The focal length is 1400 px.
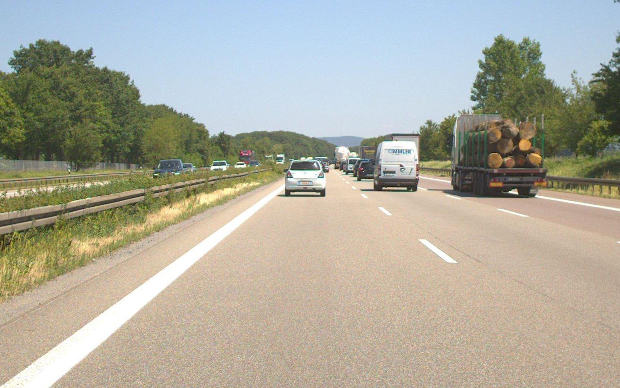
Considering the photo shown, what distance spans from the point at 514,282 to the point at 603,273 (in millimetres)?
2229

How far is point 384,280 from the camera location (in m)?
17.7

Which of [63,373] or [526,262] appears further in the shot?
[526,262]

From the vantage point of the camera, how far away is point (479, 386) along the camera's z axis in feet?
31.3

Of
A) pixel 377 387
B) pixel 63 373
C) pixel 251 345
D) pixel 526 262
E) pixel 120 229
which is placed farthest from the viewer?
pixel 120 229

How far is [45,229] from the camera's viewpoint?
21.3 meters

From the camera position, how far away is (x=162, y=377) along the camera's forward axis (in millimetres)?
9916

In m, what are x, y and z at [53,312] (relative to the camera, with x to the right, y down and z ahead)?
(-2.56, 1.17, 14.06)

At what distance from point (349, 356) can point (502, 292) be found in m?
5.88

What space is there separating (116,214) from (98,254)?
16.2 ft

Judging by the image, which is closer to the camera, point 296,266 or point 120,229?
point 296,266

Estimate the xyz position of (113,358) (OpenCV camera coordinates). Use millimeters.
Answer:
(-1499, 1248, 10749)

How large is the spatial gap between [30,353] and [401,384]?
3165mm

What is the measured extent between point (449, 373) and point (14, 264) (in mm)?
9315

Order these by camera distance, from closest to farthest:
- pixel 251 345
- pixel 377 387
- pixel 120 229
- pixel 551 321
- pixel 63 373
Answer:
pixel 377 387
pixel 63 373
pixel 251 345
pixel 551 321
pixel 120 229

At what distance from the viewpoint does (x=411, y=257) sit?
866 inches

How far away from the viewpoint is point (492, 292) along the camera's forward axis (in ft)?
53.7

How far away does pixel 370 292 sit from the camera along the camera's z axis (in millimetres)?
16096

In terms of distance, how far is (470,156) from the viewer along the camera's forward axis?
7149 centimetres

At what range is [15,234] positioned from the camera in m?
19.4

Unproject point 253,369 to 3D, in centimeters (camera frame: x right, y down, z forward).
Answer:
(-41, 128, 1029)

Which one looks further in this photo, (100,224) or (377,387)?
(100,224)

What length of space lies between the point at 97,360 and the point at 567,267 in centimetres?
1107
